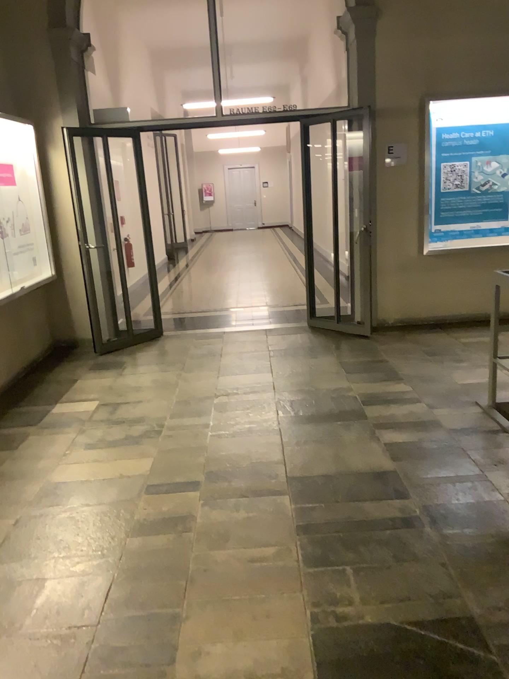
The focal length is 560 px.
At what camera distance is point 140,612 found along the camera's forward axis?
209 cm

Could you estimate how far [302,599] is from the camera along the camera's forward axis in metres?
2.11

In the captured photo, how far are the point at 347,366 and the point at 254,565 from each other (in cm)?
262

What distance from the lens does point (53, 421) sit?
13.1 ft

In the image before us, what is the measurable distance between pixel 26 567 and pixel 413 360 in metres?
3.40

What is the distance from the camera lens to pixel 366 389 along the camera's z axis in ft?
13.7

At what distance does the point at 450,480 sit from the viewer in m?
2.86

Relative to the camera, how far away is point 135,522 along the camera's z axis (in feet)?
8.80

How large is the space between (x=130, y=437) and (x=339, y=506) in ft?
5.03

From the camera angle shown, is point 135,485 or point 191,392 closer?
point 135,485

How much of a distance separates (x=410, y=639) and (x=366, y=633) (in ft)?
0.49

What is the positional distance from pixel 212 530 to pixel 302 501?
47cm

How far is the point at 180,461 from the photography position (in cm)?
326

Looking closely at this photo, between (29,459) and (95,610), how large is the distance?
1.54 metres

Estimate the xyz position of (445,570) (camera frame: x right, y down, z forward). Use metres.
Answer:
(0.75, 0.93, 2.21)

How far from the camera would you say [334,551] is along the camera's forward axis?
2.37 m

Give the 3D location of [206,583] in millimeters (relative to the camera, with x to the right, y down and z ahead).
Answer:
(-184, 991, 2225)

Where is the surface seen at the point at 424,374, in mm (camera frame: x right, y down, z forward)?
(1347, 331, 4449)

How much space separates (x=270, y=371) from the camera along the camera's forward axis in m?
4.72
